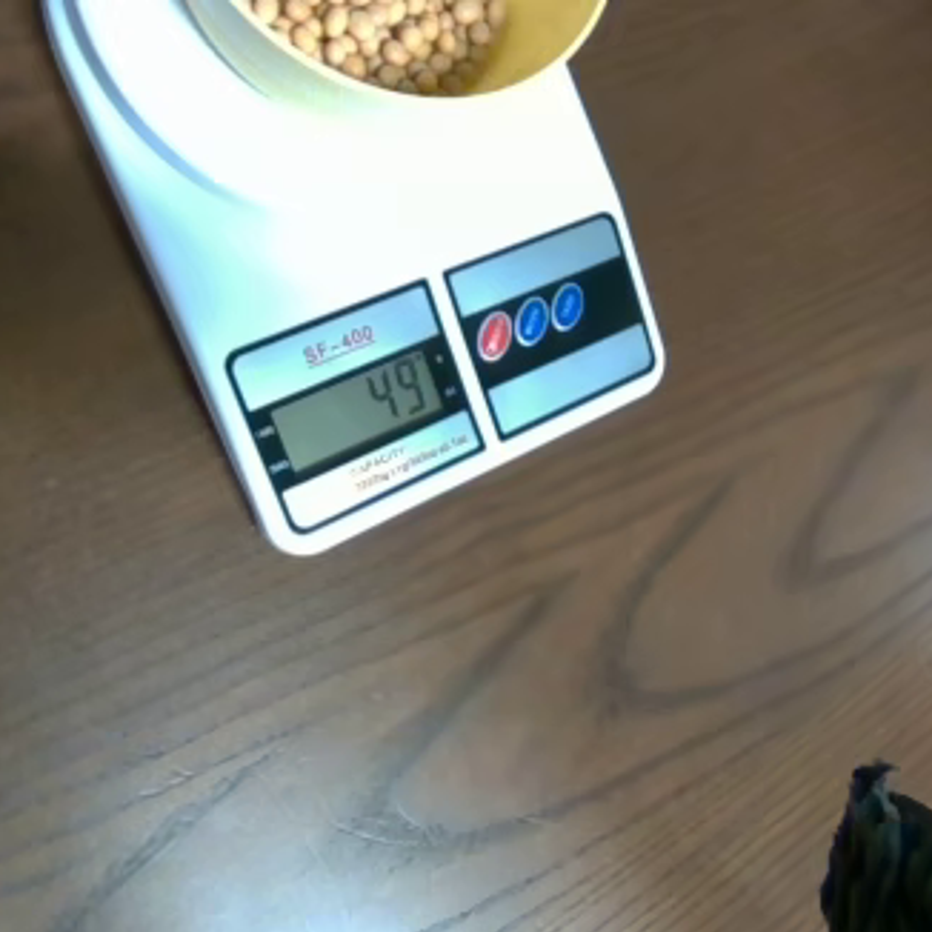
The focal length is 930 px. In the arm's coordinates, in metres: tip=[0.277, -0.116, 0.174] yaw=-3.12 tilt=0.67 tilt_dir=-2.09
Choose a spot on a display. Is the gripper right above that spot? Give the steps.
Display: pixel (381, 398)
Going straight down, the gripper lands at: (159, 693)
Offset right in the picture: about 0.058 m
Offset up in the picture: about 0.087 m
Picture right, in the arm's axes = (cos(yaw), sin(yaw)) = (cos(-3.12), sin(-3.12)) = (-1.000, -0.022)
Picture up, in the arm's axes = (-sin(yaw), cos(yaw)) = (0.022, -1.000)
Move = offset right * picture right + offset up * picture up = 0.058 * (-1.000, -0.022) + 0.087 * (0.022, -1.000) = (-0.056, -0.088) m
Goal = tip + move = (0.277, -0.116) + (-0.056, -0.088) = (0.221, -0.204) m
Length of the move = sqrt((-0.056)^2 + (-0.088)^2) = 0.104 m
Lined up (within 0.02 m)? 0.104 >= 0.02, so no
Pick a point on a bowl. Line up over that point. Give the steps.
Bowl: pixel (255, 58)
Going straight down, the gripper lands at: (159, 693)
Offset right in the picture: about 0.007 m
Offset up in the picture: about 0.153 m
Picture right, in the arm's axes = (cos(yaw), sin(yaw)) = (cos(-3.12), sin(-3.12)) = (-1.000, -0.022)
Picture up, in the arm's axes = (-sin(yaw), cos(yaw)) = (0.022, -1.000)
Move = offset right * picture right + offset up * picture up = 0.007 * (-1.000, -0.022) + 0.153 * (0.022, -1.000) = (-0.004, -0.153) m
Goal = tip + move = (0.277, -0.116) + (-0.004, -0.153) = (0.273, -0.269) m
Length of the move = sqrt((-0.004)^2 + (-0.153)^2) = 0.153 m
Lined up already (within 0.02 m)? 0.153 >= 0.02, so no
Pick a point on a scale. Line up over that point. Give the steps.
Scale: pixel (393, 267)
Going straight down, the gripper lands at: (159, 693)
Offset right in the picture: about 0.060 m
Offset up in the picture: about 0.125 m
Picture right, in the arm's axes = (cos(yaw), sin(yaw)) = (cos(-3.12), sin(-3.12)) = (-1.000, -0.022)
Picture up, in the arm's axes = (-sin(yaw), cos(yaw)) = (0.022, -1.000)
Move = offset right * picture right + offset up * picture up = 0.060 * (-1.000, -0.022) + 0.125 * (0.022, -1.000) = (-0.057, -0.126) m
Goal = tip + move = (0.277, -0.116) + (-0.057, -0.126) = (0.220, -0.242) m
Length of the move = sqrt((-0.057)^2 + (-0.126)^2) = 0.138 m
Lined up already (within 0.02 m)? 0.138 >= 0.02, so no
